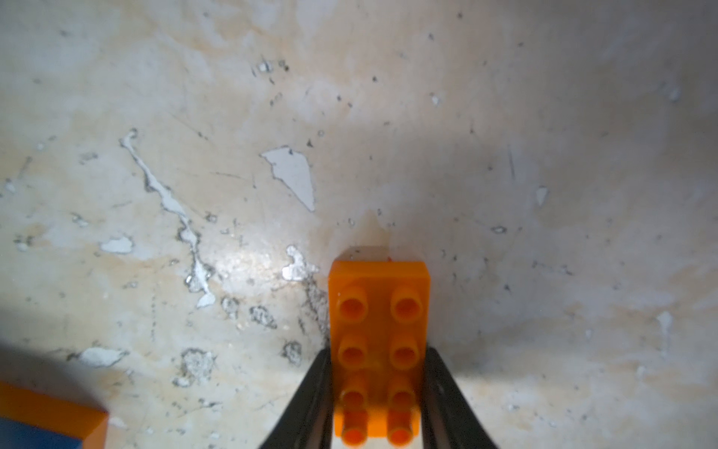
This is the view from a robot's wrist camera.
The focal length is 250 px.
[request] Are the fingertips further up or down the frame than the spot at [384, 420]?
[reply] Up
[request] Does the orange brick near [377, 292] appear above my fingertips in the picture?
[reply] Yes
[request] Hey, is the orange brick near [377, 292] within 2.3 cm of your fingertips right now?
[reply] No
